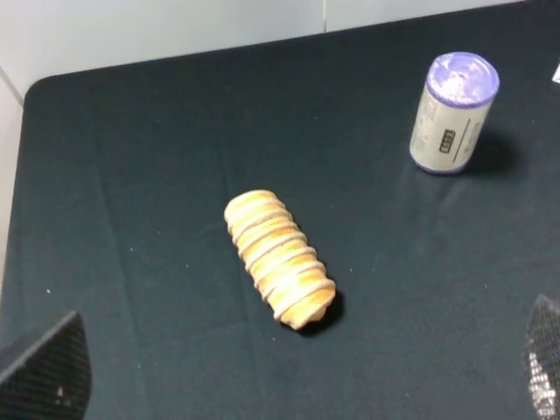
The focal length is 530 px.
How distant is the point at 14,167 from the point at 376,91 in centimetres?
44.4

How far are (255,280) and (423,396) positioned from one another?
0.553 ft

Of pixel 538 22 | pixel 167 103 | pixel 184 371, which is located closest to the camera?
pixel 184 371

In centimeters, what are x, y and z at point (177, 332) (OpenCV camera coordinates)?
(-9.5, 10.5, 47.0)

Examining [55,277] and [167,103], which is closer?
[55,277]

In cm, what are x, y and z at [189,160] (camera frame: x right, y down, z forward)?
(-10.3, -5.7, 56.9)

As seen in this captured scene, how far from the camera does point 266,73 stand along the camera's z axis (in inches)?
24.98

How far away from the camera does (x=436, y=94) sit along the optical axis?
1.558 feet

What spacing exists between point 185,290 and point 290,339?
0.11m

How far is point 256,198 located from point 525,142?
0.30 metres

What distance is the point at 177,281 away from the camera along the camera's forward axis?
496mm

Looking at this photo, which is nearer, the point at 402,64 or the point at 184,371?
the point at 184,371

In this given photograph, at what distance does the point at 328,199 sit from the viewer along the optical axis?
54.0 centimetres

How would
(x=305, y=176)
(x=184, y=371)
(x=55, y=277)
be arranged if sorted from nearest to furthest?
1. (x=184, y=371)
2. (x=55, y=277)
3. (x=305, y=176)

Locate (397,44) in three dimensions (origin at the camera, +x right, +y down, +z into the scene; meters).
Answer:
(0.138, -0.207, 0.655)

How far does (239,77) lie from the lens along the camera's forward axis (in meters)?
0.63

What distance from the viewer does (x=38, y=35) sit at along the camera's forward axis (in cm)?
60.8

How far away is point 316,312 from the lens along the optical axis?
0.45 meters

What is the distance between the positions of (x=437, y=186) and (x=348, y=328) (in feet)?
0.59

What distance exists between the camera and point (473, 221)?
521mm

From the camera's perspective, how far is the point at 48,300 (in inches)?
19.23

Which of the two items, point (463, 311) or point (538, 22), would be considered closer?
point (463, 311)

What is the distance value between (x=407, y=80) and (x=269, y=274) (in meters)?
0.31
